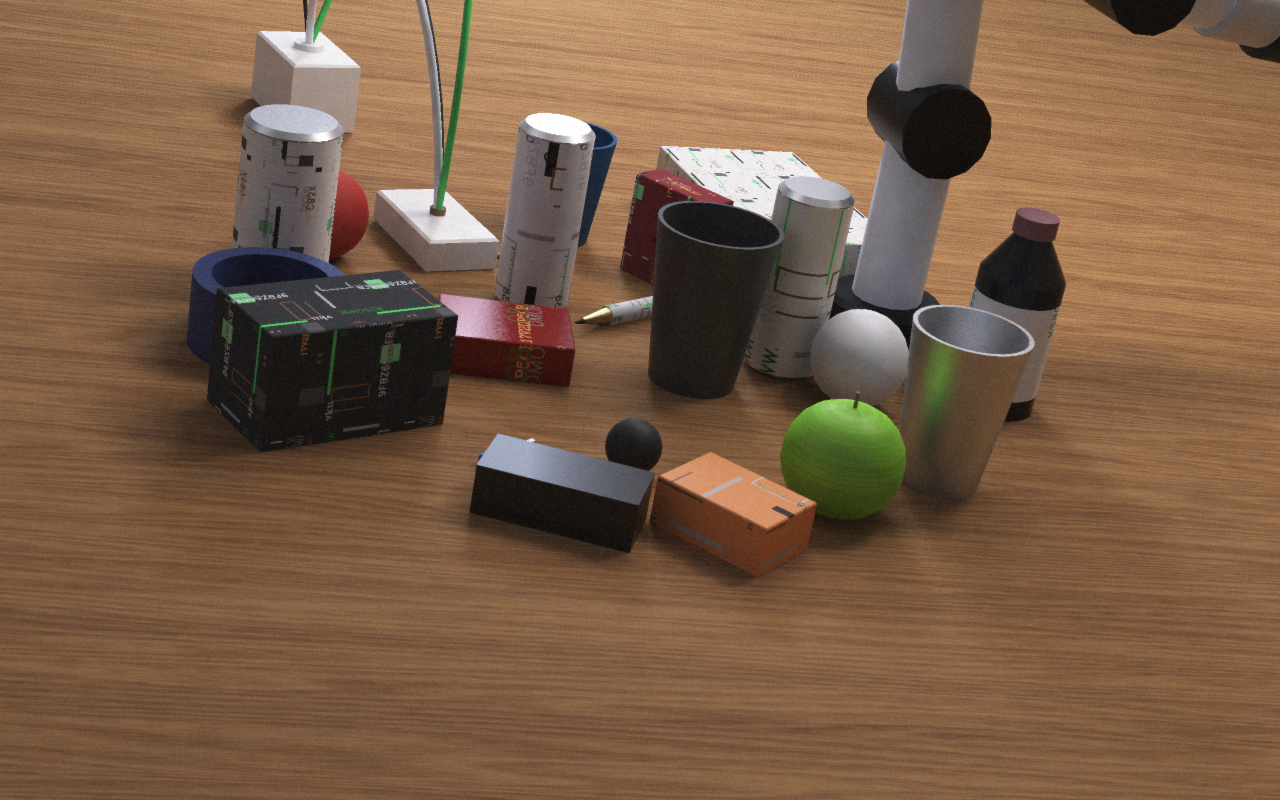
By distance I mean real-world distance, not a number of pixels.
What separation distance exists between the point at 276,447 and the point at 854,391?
39.5 centimetres

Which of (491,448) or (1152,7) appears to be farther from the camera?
(1152,7)

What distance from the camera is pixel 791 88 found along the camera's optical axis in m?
2.14

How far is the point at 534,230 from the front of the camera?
4.816ft

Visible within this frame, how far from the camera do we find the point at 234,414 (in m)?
1.26

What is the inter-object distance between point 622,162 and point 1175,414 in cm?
54.8

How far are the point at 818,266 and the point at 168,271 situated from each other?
1.460 feet

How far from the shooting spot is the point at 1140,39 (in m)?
2.60

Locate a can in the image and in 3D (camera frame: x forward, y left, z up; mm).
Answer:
(544, 210), at (1461, 66, 130)

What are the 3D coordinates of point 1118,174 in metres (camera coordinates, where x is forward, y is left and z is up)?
(2.058, -0.463, 0.218)

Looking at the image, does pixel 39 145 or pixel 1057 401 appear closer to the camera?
pixel 1057 401

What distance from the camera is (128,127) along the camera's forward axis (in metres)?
1.71

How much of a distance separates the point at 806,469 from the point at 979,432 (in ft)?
0.42

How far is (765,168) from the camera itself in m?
1.72

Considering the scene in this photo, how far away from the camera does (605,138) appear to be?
64.24 inches

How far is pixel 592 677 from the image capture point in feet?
3.56

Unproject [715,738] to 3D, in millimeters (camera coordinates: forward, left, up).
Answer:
(1052, -37, -168)
